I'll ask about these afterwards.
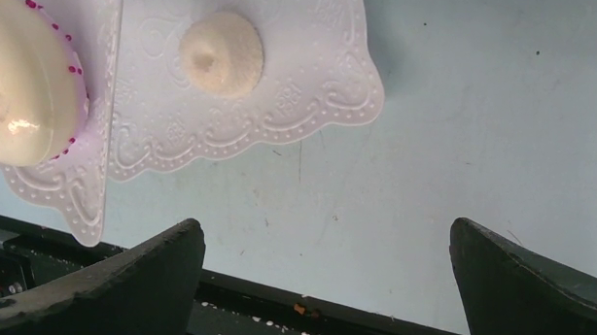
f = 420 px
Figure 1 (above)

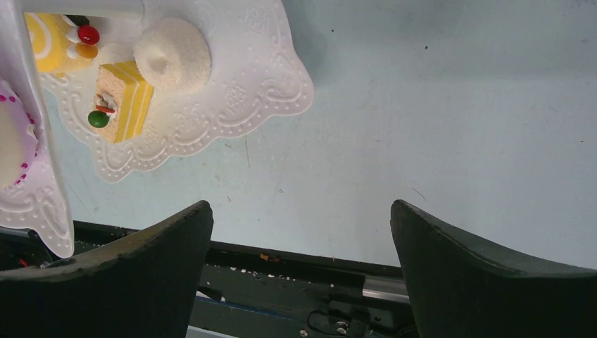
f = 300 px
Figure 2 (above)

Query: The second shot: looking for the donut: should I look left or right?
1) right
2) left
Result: 2)
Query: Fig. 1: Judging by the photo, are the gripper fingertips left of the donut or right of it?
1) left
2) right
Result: 2)
